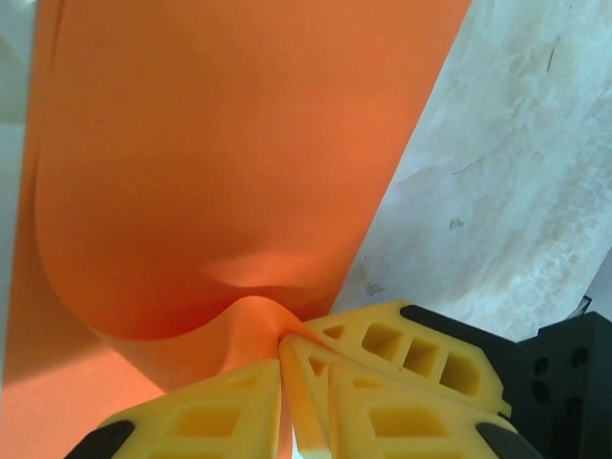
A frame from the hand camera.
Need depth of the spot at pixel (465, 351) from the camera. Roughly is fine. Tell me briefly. Looks like 114 millimetres.
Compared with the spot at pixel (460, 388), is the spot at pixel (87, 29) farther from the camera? no
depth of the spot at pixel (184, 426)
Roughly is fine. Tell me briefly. I'd estimate 70 millimetres.
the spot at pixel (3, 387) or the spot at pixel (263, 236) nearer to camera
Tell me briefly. The spot at pixel (3, 387) is nearer.
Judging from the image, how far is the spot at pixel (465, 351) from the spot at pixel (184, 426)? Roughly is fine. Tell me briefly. Around 79 millimetres, point to point.
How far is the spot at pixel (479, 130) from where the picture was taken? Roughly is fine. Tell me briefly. 160 millimetres.
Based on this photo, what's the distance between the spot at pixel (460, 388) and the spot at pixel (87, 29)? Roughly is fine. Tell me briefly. Roughly 116 millimetres.
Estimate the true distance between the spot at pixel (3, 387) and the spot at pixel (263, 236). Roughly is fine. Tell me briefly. Roughly 65 millimetres in a straight line.
